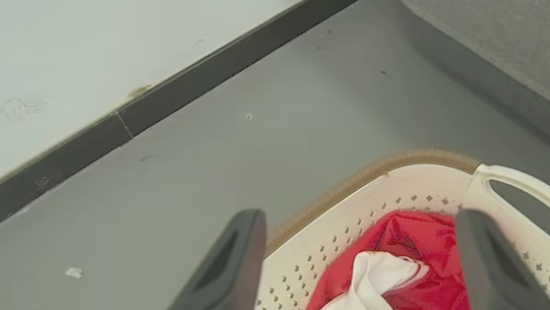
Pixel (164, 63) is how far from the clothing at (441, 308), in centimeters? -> 38.1 cm
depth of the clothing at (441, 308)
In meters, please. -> 0.366 m
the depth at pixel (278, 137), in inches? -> 21.5 in
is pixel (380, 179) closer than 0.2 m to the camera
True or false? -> false
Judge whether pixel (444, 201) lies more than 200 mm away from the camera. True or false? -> true
